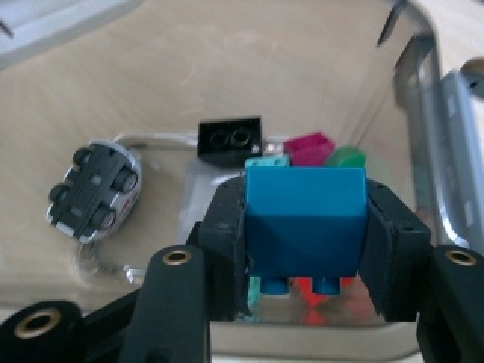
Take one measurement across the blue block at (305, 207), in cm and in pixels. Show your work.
Real span ≈ 3.0 cm
Edges: (304, 275), (306, 168)
Span in pixels = √((306 − 304)² + (275 − 168)²) = 107 px
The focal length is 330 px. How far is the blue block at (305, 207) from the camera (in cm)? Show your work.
Distance from the camera = focal length × real span / span in pixels = 330 × 3.0 / 107 = 9.3 cm
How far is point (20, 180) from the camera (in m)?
0.268
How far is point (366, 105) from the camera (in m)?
0.283
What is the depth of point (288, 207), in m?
0.087
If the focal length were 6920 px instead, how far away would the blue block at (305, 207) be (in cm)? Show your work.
Distance from the camera = focal length × real span / span in pixels = 6920 × 3.0 / 107 = 194.0 cm
